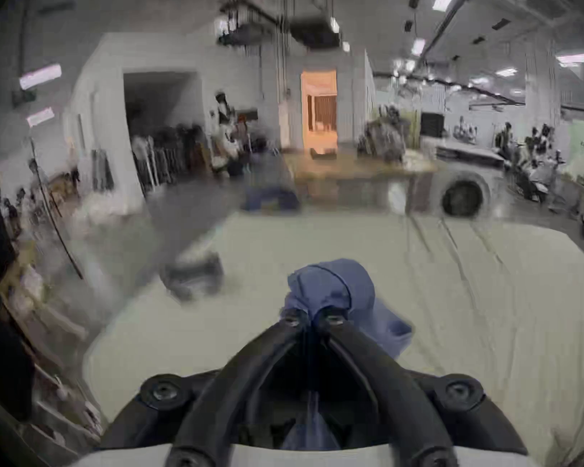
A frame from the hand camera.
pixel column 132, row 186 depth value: 279.0 centimetres.
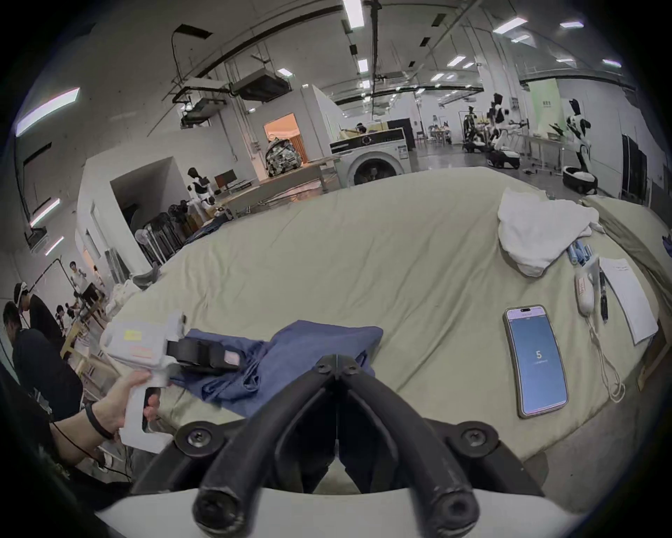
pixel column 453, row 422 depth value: 14.2 centimetres.
